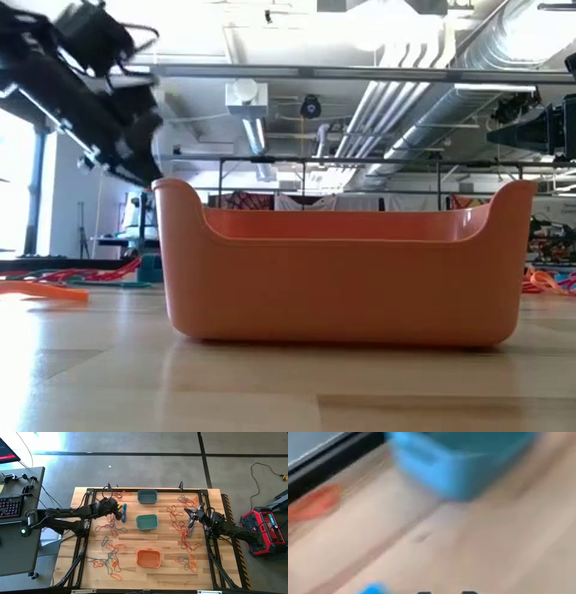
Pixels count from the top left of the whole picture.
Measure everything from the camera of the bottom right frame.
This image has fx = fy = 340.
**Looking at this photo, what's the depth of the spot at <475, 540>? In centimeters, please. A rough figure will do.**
Roughly 27 cm.

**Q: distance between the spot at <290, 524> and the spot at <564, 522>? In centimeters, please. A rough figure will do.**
The distance is about 23 cm.

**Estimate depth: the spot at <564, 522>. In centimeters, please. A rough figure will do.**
The camera is 28 cm from the spot at <564, 522>.

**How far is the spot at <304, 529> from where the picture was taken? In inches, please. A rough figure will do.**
11 in or so.

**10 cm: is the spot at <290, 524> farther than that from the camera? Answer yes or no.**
Yes

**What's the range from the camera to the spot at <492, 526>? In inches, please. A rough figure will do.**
It's about 11 in away.

